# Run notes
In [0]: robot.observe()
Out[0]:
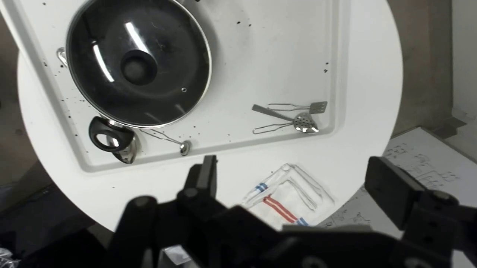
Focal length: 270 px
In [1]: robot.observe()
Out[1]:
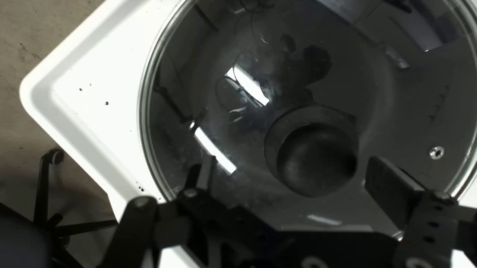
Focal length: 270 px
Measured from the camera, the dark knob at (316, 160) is fifteen centimetres away.
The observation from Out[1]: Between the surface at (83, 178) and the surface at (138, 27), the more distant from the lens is the surface at (83, 178).
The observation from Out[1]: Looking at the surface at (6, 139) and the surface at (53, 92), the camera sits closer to the surface at (53, 92).
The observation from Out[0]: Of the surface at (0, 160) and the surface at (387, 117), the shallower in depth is the surface at (387, 117).
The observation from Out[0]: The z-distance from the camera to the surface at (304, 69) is fifty-nine centimetres.
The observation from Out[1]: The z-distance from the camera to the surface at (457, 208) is eleven centimetres.
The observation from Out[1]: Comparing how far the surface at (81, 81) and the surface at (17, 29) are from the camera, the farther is the surface at (17, 29).
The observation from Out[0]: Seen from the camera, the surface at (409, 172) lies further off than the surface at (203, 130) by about fifty-one centimetres.
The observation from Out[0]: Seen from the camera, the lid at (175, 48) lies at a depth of fifty-six centimetres.
